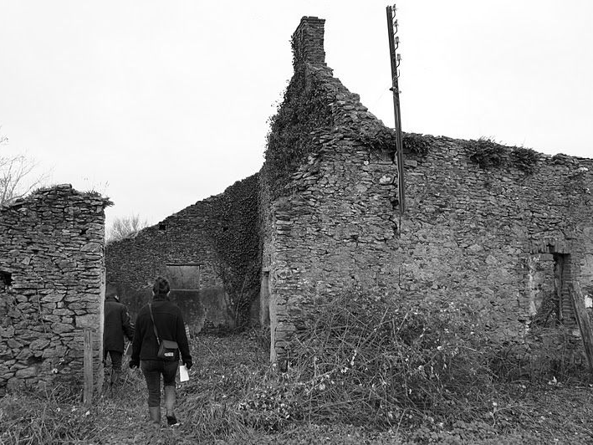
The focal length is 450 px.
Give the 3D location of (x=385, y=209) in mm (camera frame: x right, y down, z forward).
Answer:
(1539, -223, 7672)

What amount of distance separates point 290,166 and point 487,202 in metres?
4.28

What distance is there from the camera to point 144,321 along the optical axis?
5299 mm

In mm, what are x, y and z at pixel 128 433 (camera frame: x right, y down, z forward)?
(-1987, 2498, 5330)

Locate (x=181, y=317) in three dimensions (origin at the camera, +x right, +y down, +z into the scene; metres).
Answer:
(-1.39, 1.14, 5.41)

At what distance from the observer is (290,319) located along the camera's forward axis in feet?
23.0

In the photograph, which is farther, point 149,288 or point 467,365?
point 149,288

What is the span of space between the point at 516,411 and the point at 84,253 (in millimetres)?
6662

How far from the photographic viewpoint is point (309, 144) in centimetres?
915

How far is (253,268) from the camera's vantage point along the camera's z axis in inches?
534

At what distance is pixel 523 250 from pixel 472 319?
1783mm

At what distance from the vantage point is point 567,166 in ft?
29.3

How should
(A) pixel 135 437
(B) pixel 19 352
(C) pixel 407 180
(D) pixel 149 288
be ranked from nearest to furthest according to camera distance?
1. (A) pixel 135 437
2. (B) pixel 19 352
3. (C) pixel 407 180
4. (D) pixel 149 288

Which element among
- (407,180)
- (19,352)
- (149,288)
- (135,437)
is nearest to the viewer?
(135,437)

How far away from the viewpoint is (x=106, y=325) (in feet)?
24.2

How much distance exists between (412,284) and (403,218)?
3.77 feet

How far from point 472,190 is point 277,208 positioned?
3730mm

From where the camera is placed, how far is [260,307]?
512 inches

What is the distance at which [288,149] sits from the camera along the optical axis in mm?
10559

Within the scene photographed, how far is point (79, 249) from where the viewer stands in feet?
22.3

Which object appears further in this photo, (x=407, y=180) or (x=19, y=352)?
(x=407, y=180)

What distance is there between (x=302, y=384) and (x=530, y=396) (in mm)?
3727

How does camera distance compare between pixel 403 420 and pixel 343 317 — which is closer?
pixel 403 420
